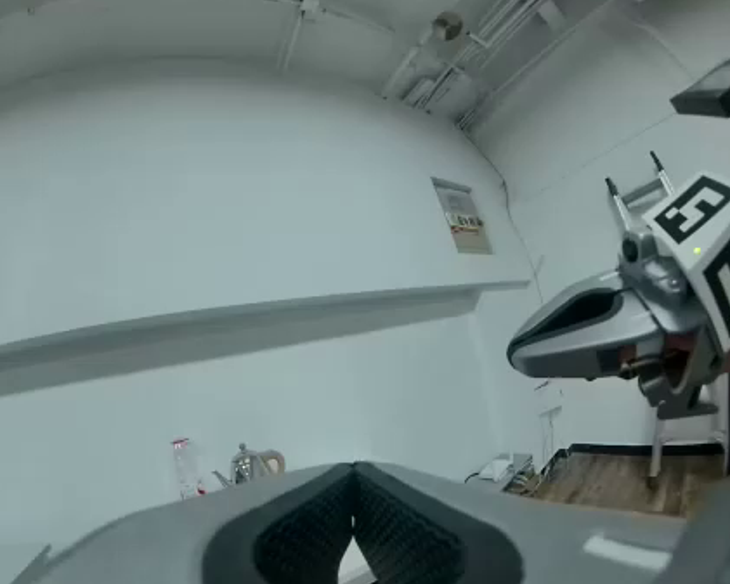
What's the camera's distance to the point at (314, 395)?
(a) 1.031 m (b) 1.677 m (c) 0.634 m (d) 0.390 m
a
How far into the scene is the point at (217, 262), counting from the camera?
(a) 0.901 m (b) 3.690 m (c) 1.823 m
a
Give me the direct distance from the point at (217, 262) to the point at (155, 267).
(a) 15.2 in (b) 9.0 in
b
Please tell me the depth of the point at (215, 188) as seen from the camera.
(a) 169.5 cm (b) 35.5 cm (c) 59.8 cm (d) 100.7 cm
d
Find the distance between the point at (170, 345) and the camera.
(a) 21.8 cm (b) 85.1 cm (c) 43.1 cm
b
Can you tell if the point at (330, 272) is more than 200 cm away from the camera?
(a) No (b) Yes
a
